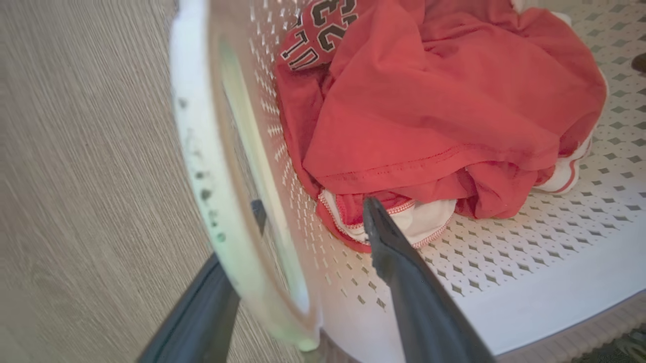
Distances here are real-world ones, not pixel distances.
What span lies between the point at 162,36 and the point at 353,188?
8.09 inches

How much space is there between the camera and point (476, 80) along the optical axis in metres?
0.169

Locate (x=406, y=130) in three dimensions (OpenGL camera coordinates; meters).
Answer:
(0.056, 0.028, -0.164)

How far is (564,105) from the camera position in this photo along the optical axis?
183 millimetres

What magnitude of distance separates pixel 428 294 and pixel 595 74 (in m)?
0.238

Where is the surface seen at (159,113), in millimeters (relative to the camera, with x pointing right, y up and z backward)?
(-141, 52, -212)

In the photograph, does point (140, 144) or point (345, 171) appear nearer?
point (345, 171)

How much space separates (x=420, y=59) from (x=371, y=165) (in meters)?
0.073

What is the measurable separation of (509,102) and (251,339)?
12.77 inches

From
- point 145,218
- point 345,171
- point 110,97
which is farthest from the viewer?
point 145,218

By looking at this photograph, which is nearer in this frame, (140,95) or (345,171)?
(345,171)

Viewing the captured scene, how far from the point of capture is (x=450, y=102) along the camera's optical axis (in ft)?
0.489

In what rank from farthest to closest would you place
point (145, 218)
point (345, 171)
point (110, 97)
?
point (145, 218), point (110, 97), point (345, 171)

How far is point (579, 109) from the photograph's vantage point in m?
0.181

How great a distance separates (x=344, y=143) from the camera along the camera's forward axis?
0.567ft

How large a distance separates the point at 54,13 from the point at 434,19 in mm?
301

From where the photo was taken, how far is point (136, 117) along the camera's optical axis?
8.23 inches

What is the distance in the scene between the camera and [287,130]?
0.184m

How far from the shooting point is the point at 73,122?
0.659ft

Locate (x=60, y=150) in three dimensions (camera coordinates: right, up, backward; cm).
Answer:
(-22.4, 1.9, -20.3)

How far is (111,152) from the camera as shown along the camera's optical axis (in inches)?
8.26

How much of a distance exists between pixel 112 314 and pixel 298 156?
0.254 metres

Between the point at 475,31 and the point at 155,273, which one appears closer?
the point at 475,31
